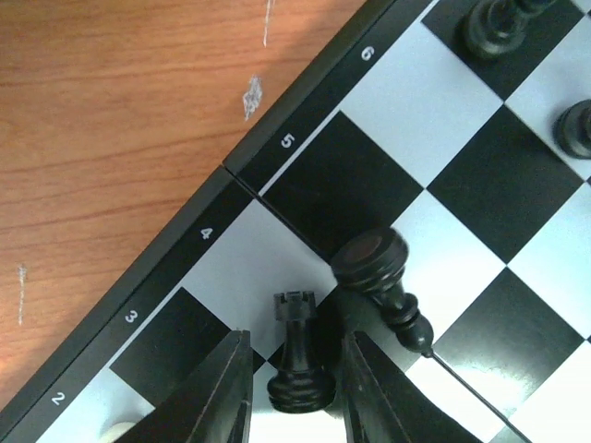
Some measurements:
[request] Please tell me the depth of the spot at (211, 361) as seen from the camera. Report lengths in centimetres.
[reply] I'd say 7.5cm.
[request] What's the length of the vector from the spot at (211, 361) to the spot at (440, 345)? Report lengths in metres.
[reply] They're about 0.064m apart.
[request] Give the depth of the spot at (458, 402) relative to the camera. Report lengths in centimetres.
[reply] It's 10.2cm away.
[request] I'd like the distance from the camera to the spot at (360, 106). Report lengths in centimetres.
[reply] 9.7cm.
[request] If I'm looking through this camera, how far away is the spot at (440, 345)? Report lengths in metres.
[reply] The spot at (440, 345) sits about 0.101m away.
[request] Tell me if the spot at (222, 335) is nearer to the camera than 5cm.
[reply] No.
